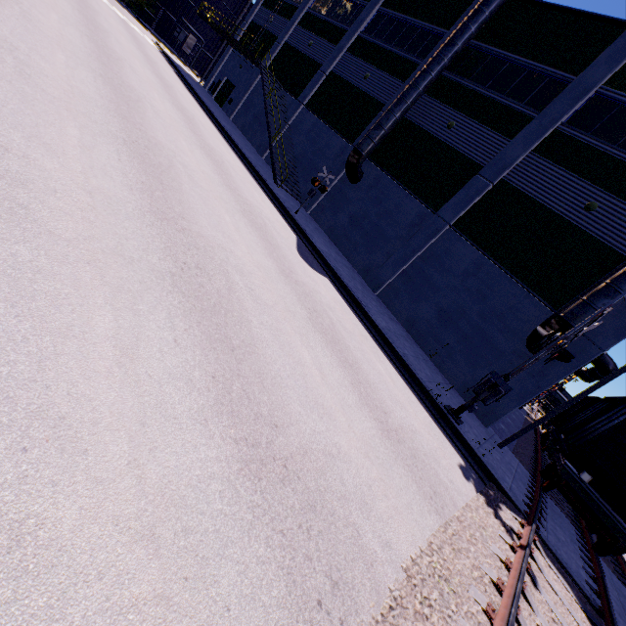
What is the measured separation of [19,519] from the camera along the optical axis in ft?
6.34

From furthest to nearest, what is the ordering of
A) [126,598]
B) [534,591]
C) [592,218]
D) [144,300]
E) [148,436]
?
1. [592,218]
2. [534,591]
3. [144,300]
4. [148,436]
5. [126,598]

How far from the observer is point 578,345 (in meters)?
11.6

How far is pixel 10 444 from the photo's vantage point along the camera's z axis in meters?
2.15

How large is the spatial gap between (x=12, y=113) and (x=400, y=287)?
14802 millimetres

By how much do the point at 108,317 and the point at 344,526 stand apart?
3.71 meters

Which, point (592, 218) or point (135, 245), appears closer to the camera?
point (135, 245)

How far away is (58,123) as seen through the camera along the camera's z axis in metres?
5.82

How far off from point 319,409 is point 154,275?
11.0 feet

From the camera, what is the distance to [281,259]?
9.90m

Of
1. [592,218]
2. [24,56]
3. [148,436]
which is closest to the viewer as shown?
[148,436]

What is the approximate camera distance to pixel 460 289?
14.6 meters

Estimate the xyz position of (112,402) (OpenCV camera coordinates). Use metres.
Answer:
(-1.83, 0.82, 2.86)

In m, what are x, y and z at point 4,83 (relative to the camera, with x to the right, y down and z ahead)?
(-5.39, -4.01, 5.47)

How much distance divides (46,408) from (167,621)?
1.76 m

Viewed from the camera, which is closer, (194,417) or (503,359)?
(194,417)

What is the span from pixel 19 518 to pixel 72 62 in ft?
40.0

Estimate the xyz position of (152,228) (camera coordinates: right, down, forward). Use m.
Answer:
(-2.86, -1.50, 5.57)

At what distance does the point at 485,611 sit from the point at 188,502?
14.8 feet

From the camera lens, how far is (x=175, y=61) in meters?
32.3

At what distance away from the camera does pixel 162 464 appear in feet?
9.16

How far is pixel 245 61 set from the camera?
30.2m
